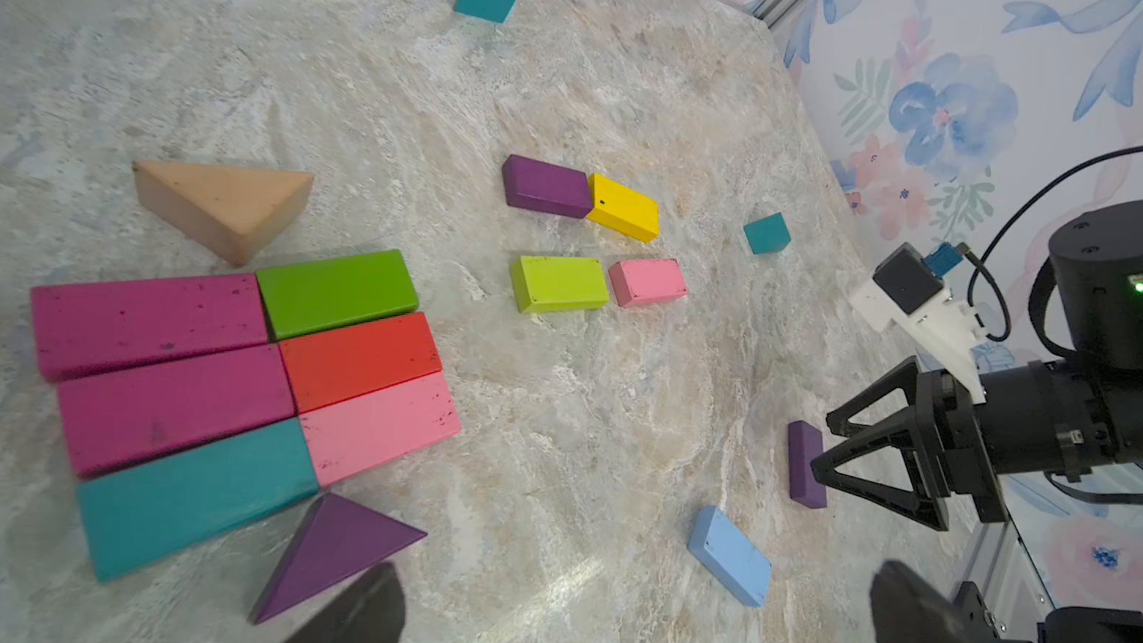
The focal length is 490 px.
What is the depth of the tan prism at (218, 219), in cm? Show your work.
Physical size: about 3.5 cm
Opposite edges: (215, 254), (223, 165)
Size in the image = sqrt((223 - 215)^2 + (254 - 165)^2) = 89 px
Depth = focal length * physical size / size in the image = 490 * 3.5 / 89 = 19.3 cm
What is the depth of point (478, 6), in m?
0.349
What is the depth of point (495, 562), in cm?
23.7
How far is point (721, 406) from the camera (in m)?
0.379
